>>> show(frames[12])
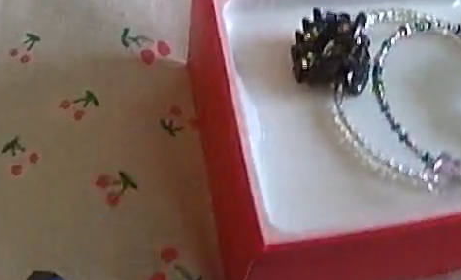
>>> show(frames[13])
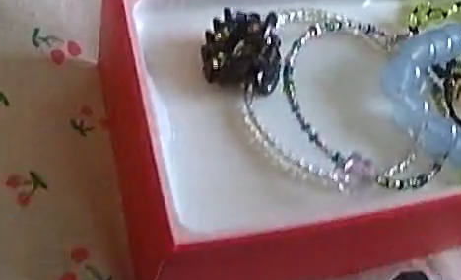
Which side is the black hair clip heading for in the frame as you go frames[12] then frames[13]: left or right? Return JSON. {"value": "left"}
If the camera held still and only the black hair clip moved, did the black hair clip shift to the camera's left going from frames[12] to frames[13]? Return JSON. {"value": "yes"}
